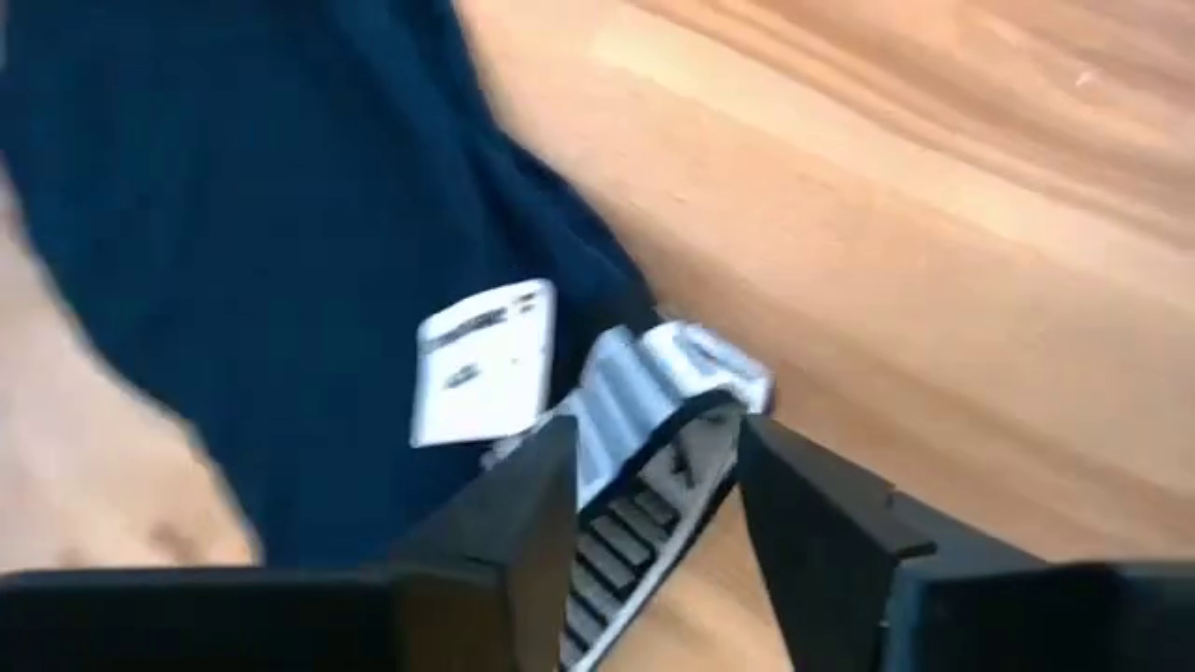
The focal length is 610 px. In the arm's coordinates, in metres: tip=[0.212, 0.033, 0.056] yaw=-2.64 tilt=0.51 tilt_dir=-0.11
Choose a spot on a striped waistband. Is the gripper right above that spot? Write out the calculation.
Striped waistband: pixel (645, 402)
Where the gripper would land: (699, 415)
Error right in the picture ≈ -0.012 m
Error up in the picture ≈ 0.002 m
Picture right, in the arm's axes = (cos(yaw), sin(yaw)) = (cos(-2.64), sin(-2.64)) = (-0.877, -0.481)
Picture up, in the arm's axes = (-sin(yaw), cos(yaw)) = (0.481, -0.877)
Move = error right × picture right + error up × picture up = -0.012 × (-0.877, -0.481) + 0.002 × (0.481, -0.877) = (0.011, 0.004) m
Goal = tip + move = (0.212, 0.033) + (0.011, 0.004) = (0.223, 0.037) m
Length of the move = √(0.011² + 0.004²) = 0.012 m
Lined up (within 0.02 m)? 0.012 < 0.02, so yes
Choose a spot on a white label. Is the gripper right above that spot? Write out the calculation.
White label: pixel (482, 355)
Where the gripper would land: (699, 415)
Error right in the picture ≈ -0.078 m
Error up in the picture ≈ 0.006 m
Picture right, in the arm's axes = (cos(yaw), sin(yaw)) = (cos(-2.64), sin(-2.64)) = (-0.877, -0.481)
Picture up, in the arm's axes = (-sin(yaw), cos(yaw)) = (0.481, -0.877)
Move = error right × picture right + error up × picture up = -0.078 × (-0.877, -0.481) + 0.006 × (0.481, -0.877) = (0.071, 0.032) m
Goal = tip + move = (0.212, 0.033) + (0.071, 0.032) = (0.283, 0.065) m
Length of the move = √(0.071² + 0.032²) = 0.078 m
Lined up (within 0.02 m)? 0.078 ≥ 0.02, so no
